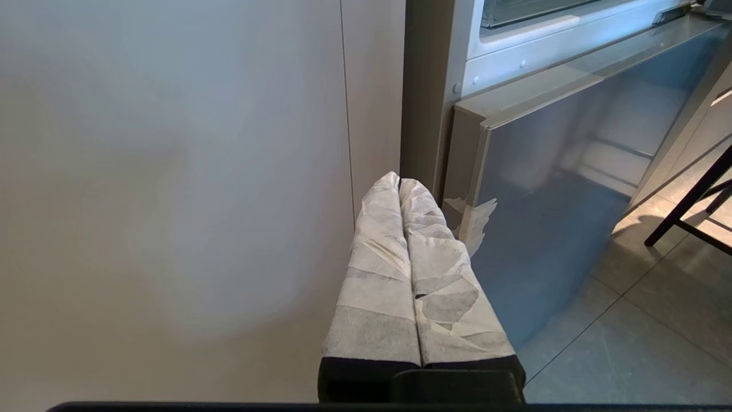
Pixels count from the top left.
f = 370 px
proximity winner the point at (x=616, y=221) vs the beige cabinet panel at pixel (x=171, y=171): beige cabinet panel at pixel (x=171, y=171)
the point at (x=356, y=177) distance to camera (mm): 420
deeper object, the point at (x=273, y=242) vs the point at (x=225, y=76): point at (x=273, y=242)
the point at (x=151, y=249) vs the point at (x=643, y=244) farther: point at (x=643, y=244)
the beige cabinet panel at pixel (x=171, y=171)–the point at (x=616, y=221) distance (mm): 987
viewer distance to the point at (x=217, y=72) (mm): 272
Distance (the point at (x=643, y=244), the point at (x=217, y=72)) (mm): 1541
